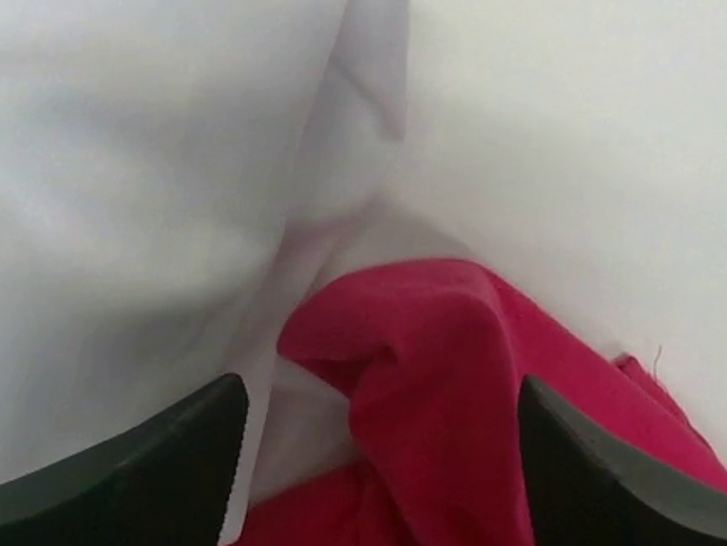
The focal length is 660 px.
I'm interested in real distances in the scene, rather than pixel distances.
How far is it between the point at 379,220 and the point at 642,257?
8.9 cm

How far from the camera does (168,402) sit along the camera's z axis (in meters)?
0.132

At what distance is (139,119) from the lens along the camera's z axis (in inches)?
4.53

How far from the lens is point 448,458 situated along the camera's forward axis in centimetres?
16.1

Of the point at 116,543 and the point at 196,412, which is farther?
the point at 196,412

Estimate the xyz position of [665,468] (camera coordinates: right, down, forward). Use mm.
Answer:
(43, 28, 90)

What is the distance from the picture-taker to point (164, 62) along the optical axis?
0.373ft

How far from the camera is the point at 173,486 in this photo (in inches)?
4.08

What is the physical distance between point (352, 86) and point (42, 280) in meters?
0.071

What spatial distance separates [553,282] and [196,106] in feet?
0.421

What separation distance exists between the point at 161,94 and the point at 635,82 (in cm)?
15.3

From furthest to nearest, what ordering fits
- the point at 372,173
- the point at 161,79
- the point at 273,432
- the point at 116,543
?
the point at 273,432 → the point at 372,173 → the point at 161,79 → the point at 116,543

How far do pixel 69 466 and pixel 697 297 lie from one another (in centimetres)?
19.8

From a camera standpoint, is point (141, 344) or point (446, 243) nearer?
point (141, 344)

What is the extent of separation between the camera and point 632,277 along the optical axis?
0.687 ft

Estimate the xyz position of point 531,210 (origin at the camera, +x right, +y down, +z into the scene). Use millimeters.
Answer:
(52, -19, 200)

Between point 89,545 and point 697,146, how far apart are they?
0.209 meters

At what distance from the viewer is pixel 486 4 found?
19.2 centimetres

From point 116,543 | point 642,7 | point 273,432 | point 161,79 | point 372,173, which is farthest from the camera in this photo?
point 642,7

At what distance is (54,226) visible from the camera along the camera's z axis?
0.118 metres

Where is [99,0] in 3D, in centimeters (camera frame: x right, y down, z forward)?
(-4.4, -4.6, 11.6)

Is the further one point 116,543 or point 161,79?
point 161,79

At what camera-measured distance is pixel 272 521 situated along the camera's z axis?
176 mm
